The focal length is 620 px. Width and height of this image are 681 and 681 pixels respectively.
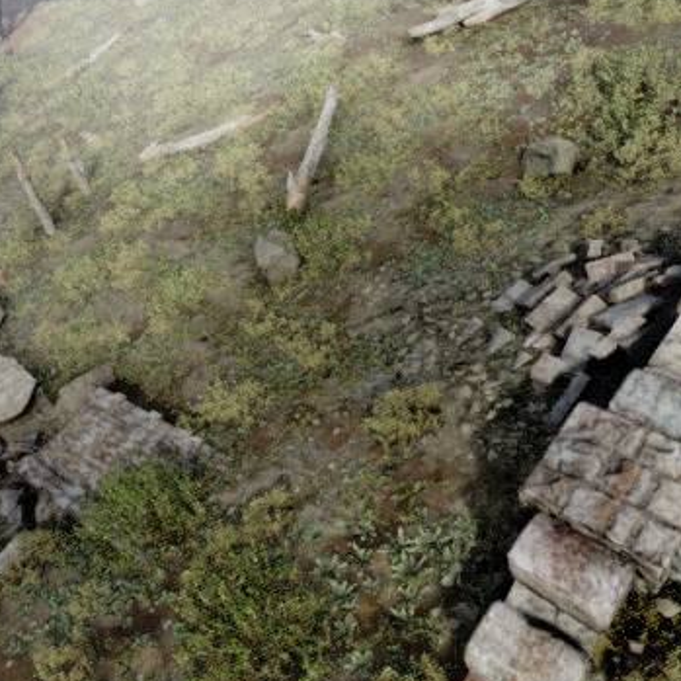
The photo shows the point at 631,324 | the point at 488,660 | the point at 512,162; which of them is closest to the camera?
the point at 488,660

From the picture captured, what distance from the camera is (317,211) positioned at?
476 inches

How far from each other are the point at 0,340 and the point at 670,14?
15809mm

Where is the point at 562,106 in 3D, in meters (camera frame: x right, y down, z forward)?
(4.28, -4.59, 13.17)

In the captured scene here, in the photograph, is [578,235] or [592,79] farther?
[592,79]

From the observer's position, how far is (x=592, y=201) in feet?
36.6

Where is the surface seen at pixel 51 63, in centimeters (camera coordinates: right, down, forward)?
(-1371, -1301, 2852)

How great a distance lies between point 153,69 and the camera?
23578mm

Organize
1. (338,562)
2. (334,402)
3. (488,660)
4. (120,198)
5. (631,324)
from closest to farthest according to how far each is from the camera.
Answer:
(488,660) → (338,562) → (631,324) → (334,402) → (120,198)

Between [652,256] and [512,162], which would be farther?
[512,162]

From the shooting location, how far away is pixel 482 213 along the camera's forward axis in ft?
39.0

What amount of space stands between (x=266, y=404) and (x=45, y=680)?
467cm

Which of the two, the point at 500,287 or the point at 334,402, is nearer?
the point at 334,402

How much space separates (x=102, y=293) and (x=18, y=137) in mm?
14050

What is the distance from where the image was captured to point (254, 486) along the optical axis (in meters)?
8.47

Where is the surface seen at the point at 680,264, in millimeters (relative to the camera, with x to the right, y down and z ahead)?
(4434, -980, 8969)

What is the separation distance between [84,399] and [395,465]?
20.6 feet

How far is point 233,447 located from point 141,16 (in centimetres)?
2705

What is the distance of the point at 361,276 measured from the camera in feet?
38.4

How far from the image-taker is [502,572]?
21.9ft

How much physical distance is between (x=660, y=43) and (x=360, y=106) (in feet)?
20.0

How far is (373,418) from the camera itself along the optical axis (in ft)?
27.8

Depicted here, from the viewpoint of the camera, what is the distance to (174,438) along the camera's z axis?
955 centimetres
